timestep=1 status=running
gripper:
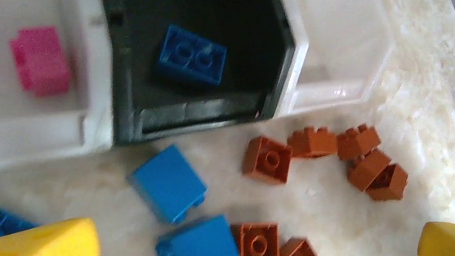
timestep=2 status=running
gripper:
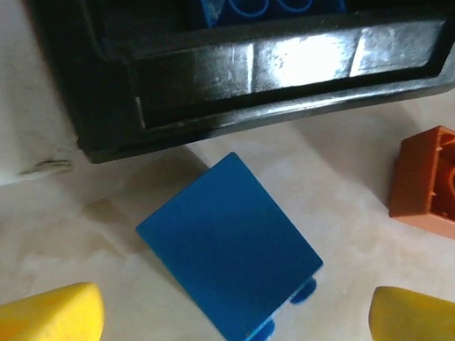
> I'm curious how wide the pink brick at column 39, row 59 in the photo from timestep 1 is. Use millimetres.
~28 mm
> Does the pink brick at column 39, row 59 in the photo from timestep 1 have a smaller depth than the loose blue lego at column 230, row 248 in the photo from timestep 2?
no
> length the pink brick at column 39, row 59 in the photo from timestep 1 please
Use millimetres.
~41 mm
